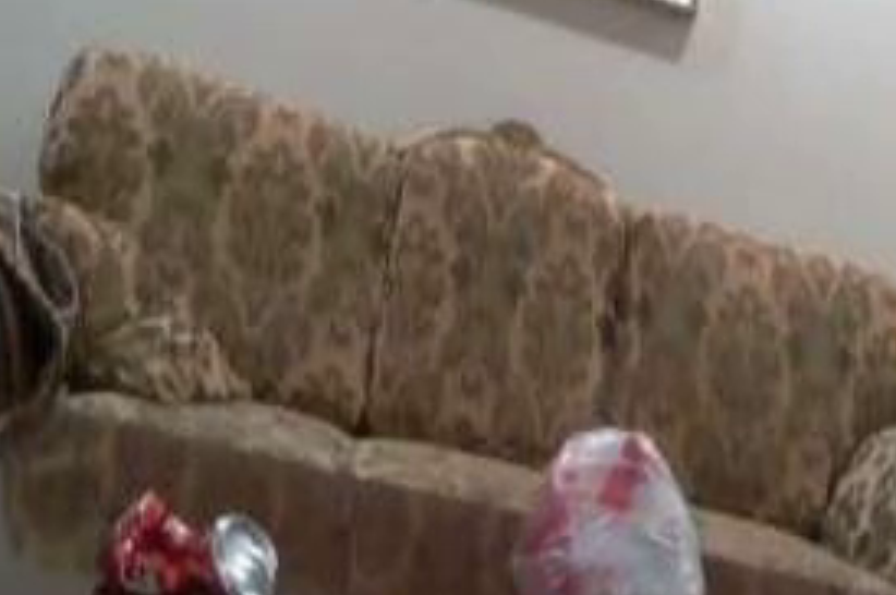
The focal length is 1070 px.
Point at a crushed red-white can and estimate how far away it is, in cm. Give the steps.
Pixel: (155, 557)
Edges: (110, 534), (275, 577)
Size in pixels = √((275 - 110)² + (577 - 534)²) = 171 px
Physical size ≈ 11.9 cm
Depth = focal length × physical size / size in pixels = 1070 × 11.9 / 171 = 74.5 cm
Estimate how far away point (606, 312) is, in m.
2.582
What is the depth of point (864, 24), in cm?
297.5
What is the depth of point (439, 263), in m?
2.492
